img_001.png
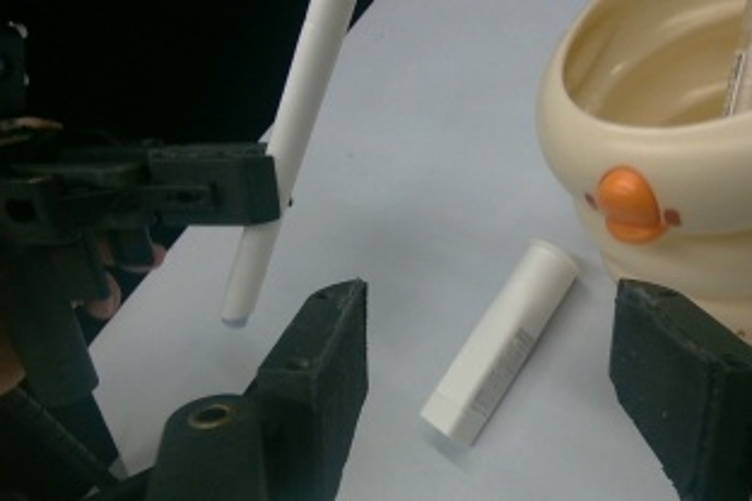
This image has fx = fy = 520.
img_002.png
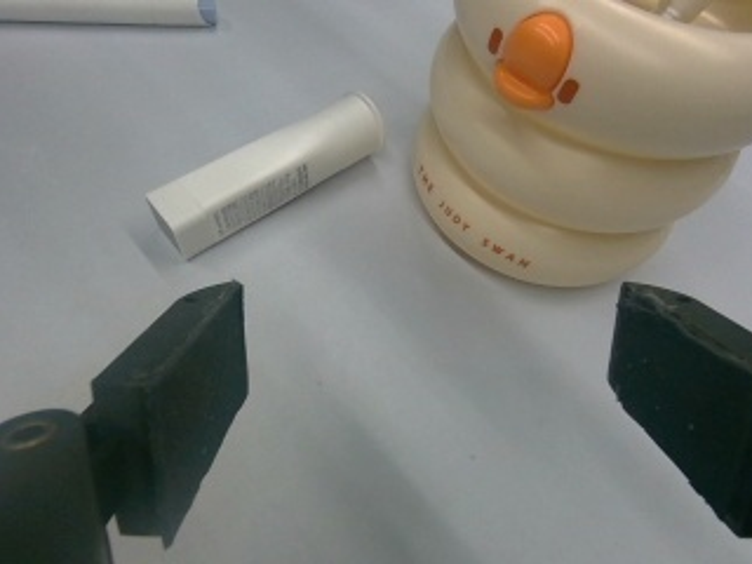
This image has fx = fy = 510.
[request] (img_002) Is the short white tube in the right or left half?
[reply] left
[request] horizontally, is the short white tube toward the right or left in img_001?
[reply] right
